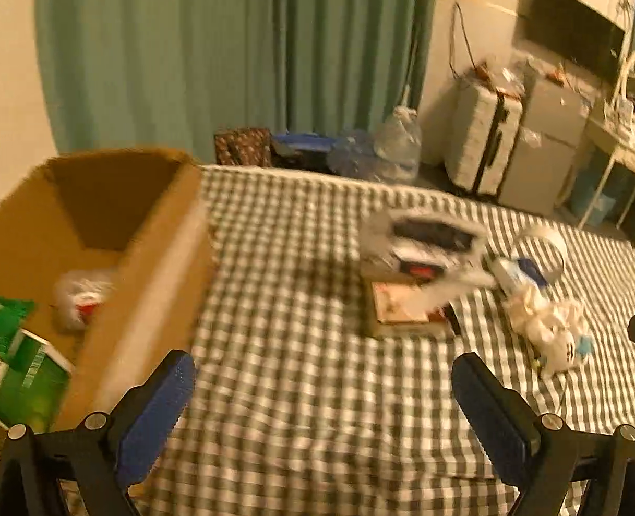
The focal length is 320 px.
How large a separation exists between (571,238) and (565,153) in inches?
53.17

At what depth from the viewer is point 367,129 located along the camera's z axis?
1.892 m

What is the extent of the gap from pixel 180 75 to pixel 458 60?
1.475 metres

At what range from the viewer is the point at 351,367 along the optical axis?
0.284 meters

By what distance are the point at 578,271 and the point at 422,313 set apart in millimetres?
318

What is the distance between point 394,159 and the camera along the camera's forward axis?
1.439 metres

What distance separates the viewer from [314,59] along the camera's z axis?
1678 mm

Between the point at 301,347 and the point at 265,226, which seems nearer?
the point at 301,347

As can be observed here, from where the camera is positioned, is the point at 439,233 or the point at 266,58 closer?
the point at 439,233

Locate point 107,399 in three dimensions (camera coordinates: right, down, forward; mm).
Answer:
(-119, 80, 140)

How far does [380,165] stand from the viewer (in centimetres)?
149.2

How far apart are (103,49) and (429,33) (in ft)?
5.290

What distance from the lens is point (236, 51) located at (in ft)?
4.156

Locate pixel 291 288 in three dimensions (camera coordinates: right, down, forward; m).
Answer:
(-0.027, 0.032, 0.343)

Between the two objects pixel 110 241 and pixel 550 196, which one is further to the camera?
pixel 550 196

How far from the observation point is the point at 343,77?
5.644 ft

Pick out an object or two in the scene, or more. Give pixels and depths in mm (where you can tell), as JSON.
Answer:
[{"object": "water jug", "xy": [400, 144]}, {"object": "clear bag", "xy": [82, 295]}, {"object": "green-white carton", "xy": [22, 384]}, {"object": "checked cloth", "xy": [314, 428], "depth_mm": 239}, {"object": "tape roll", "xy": [544, 243]}, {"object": "cardboard box", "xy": [147, 266], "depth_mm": 192}]

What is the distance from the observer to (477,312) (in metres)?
0.326
